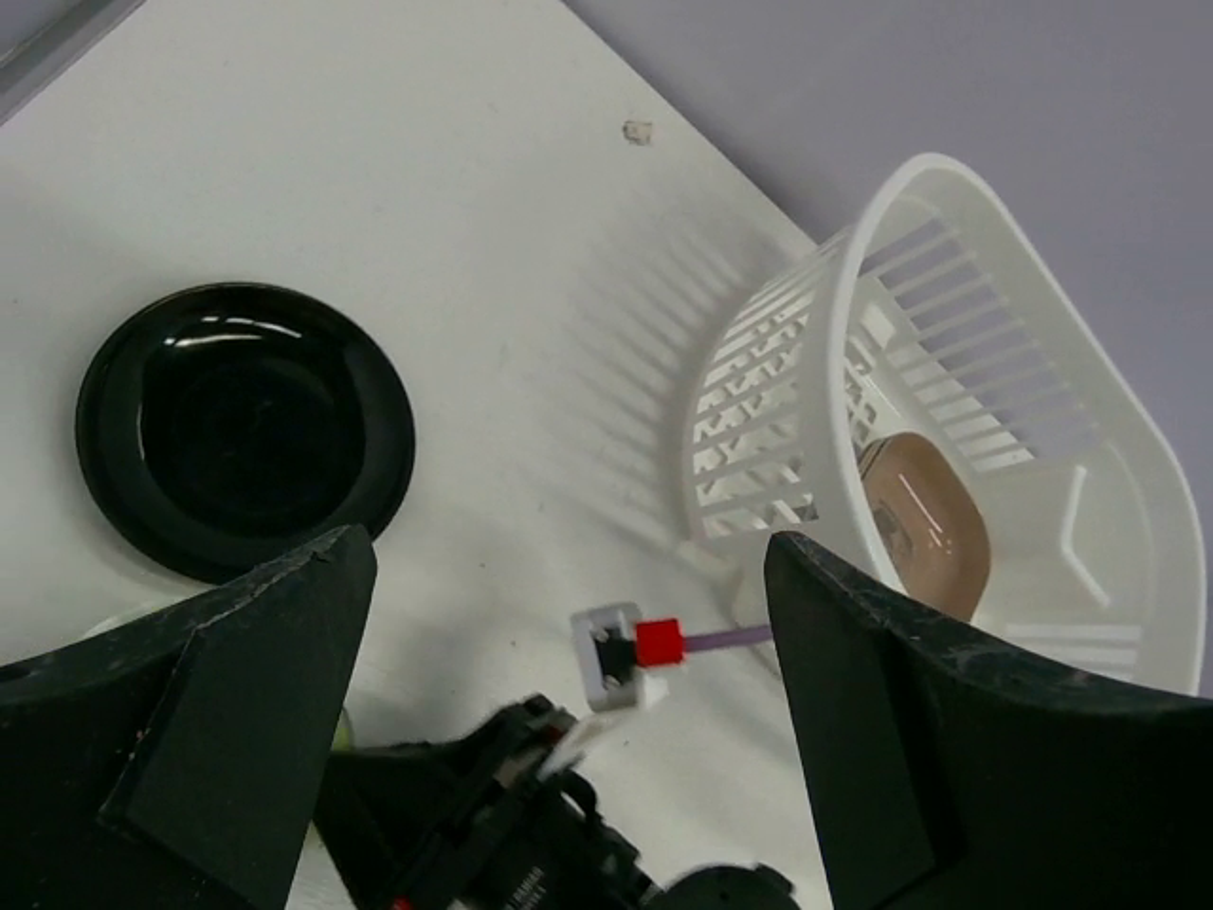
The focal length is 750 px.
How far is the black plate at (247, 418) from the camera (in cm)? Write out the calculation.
Actual size ~ 14.8 cm
Opposite edges: (85, 472), (399, 377)
Apparent size = sqrt((399 - 85)**2 + (472 - 377)**2) = 328 px
Depth = focal length * actual size / apparent size = 750 * 14.8 / 328 = 33.8 cm
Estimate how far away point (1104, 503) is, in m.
0.601
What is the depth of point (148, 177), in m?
0.368
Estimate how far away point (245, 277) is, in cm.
38.3
